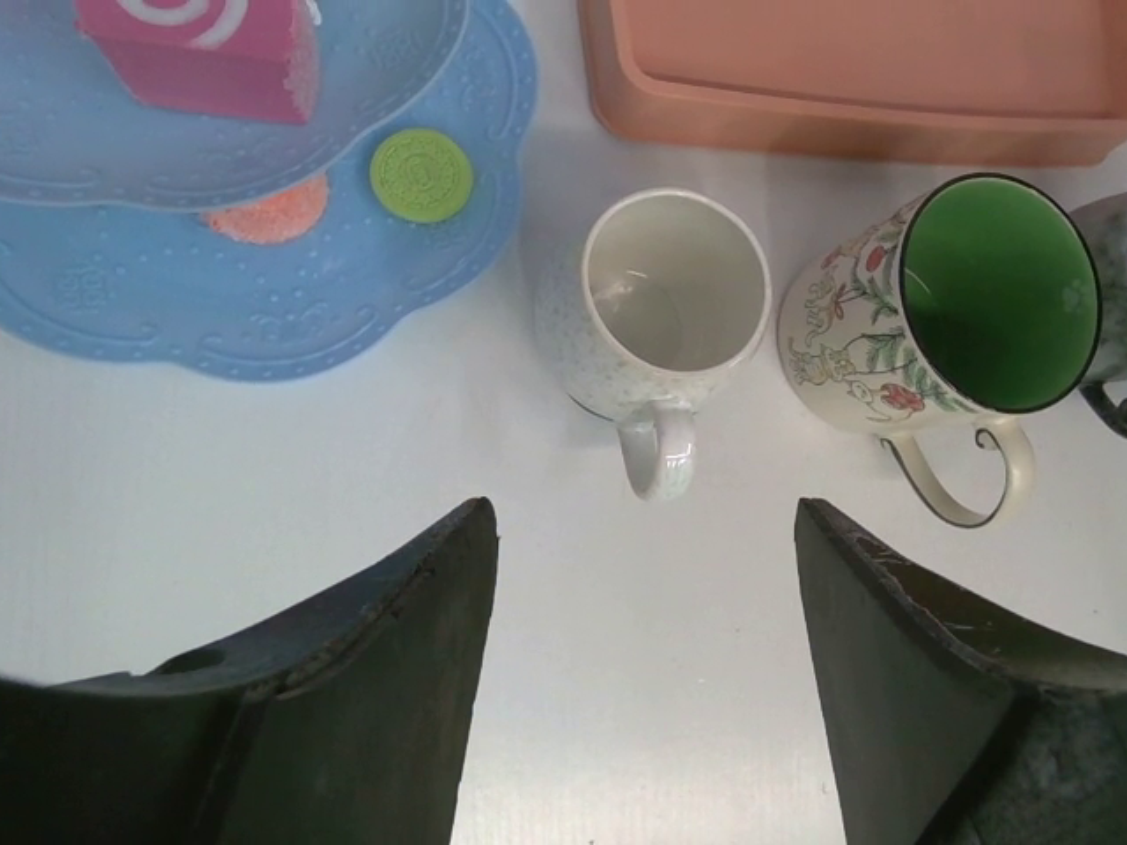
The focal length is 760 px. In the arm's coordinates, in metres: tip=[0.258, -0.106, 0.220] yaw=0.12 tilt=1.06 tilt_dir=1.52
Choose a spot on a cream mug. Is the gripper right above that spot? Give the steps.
Cream mug: pixel (652, 303)
Going straight down, the gripper lands at: (520, 530)
Gap right in the image ~ 0.061 m
Gap up in the image ~ 0.111 m
Image right, in the arm's axes = (cos(yaw), sin(yaw)) = (cos(0.12), sin(0.12)) = (0.993, 0.120)
Image up, in the arm's axes = (-sin(yaw), cos(yaw)) = (-0.120, 0.993)
Move = gap right * image right + gap up * image up = 0.061 * (0.993, 0.120) + 0.111 * (-0.120, 0.993) = (0.047, 0.118) m
Goal = tip + move = (0.258, -0.106) + (0.047, 0.118) = (0.305, 0.012) m
Length of the move = sqrt(0.047**2 + 0.118**2) = 0.127 m
Lined up (within 0.02 m)? 0.127 >= 0.02, so no
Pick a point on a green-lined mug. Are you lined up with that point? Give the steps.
Green-lined mug: pixel (942, 315)
Going straight down, the gripper lands at: (520, 530)
Gap right in the image ~ 0.216 m
Gap up in the image ~ 0.111 m
Image right, in the arm's axes = (cos(yaw), sin(yaw)) = (cos(0.12), sin(0.12)) = (0.993, 0.120)
Image up, in the arm's axes = (-sin(yaw), cos(yaw)) = (-0.120, 0.993)
Move = gap right * image right + gap up * image up = 0.216 * (0.993, 0.120) + 0.111 * (-0.120, 0.993) = (0.201, 0.136) m
Goal = tip + move = (0.258, -0.106) + (0.201, 0.136) = (0.459, 0.030) m
Length of the move = sqrt(0.201**2 + 0.136**2) = 0.243 m
Lined up (within 0.02 m)? 0.243 >= 0.02, so no
